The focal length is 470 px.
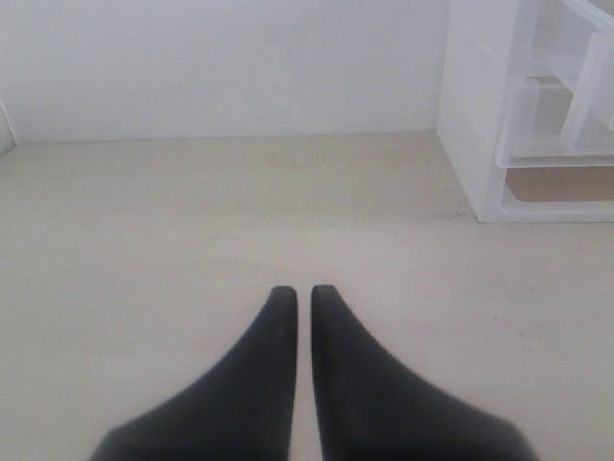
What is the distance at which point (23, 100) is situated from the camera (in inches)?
22.99

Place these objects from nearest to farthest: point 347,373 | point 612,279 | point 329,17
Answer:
point 347,373, point 612,279, point 329,17

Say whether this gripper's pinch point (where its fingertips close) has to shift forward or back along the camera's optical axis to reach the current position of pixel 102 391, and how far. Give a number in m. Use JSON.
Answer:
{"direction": "forward", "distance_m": 0.169}

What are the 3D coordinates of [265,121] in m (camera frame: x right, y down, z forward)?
(-0.050, -0.110, 0.595)

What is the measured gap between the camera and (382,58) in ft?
1.808

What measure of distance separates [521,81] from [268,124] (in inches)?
12.37

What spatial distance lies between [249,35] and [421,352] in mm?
398

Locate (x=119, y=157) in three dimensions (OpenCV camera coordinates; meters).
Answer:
(-0.223, -0.061, 0.570)

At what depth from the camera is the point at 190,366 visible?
30.4 centimetres

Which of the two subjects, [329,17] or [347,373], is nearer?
[347,373]

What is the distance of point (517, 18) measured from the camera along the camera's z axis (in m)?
0.352

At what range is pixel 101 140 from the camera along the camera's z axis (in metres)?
0.612

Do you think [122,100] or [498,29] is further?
[122,100]

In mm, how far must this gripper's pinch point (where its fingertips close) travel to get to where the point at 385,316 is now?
223

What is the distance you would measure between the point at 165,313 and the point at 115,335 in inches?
1.39

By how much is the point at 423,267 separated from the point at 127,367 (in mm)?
226

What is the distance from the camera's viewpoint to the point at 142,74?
56.4 cm

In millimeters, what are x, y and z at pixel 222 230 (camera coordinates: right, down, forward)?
(-76, 20, 430)

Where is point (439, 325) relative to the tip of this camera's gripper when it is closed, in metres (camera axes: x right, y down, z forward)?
(0.090, 0.047, 0.204)

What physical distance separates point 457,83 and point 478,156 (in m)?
0.106

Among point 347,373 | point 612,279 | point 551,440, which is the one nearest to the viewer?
point 347,373

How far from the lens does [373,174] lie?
0.511 metres

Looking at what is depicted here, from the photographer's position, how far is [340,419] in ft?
0.185

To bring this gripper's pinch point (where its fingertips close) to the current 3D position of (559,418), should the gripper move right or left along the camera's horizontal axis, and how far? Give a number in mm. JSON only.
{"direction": "right", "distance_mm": 139}

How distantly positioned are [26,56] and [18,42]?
0.052 feet

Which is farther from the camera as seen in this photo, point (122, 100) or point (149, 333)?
point (122, 100)

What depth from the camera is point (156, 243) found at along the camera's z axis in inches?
16.40
